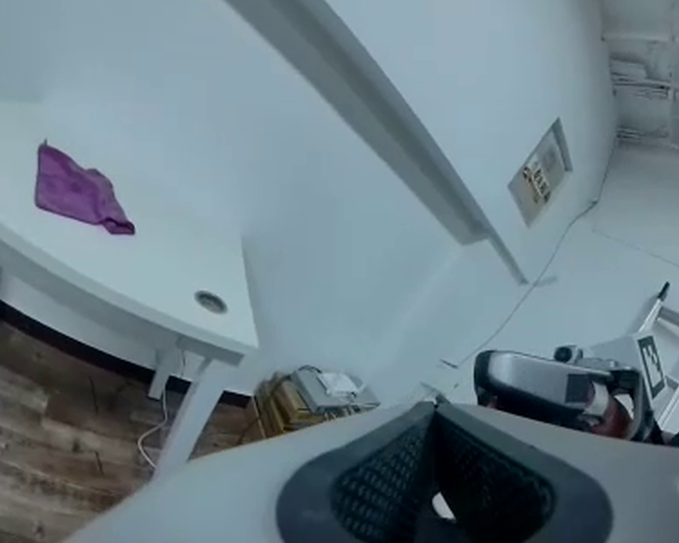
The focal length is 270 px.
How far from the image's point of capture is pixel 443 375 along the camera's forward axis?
1.687m

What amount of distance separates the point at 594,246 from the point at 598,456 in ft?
7.020

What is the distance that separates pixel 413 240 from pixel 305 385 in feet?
2.602

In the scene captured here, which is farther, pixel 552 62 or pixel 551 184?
pixel 551 184

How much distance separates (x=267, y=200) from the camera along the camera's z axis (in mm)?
961

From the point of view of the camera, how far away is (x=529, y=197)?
1.256 meters

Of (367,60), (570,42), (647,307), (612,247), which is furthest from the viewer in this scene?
(612,247)

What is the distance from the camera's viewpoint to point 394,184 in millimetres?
1090

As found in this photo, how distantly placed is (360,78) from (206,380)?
0.965m

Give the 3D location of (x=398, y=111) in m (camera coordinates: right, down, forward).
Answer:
(0.184, -0.581, 0.900)

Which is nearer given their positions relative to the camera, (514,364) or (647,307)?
(514,364)

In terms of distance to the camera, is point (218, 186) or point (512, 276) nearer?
point (218, 186)

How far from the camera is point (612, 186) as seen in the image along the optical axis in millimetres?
1382

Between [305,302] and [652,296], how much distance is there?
1.999 metres

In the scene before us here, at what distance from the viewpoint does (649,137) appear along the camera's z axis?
1108 millimetres

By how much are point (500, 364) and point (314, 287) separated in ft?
3.420

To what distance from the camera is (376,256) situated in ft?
3.975

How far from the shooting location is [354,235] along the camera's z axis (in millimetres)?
1129

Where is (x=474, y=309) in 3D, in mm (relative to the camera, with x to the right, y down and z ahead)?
(830, 246, 1558)

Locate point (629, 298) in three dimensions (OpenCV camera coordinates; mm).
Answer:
(1736, 181, 1071)

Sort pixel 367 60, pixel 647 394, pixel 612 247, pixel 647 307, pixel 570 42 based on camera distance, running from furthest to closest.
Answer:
pixel 612 247 > pixel 647 307 > pixel 570 42 > pixel 367 60 > pixel 647 394

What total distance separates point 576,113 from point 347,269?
1.629 metres

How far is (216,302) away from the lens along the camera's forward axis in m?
0.540
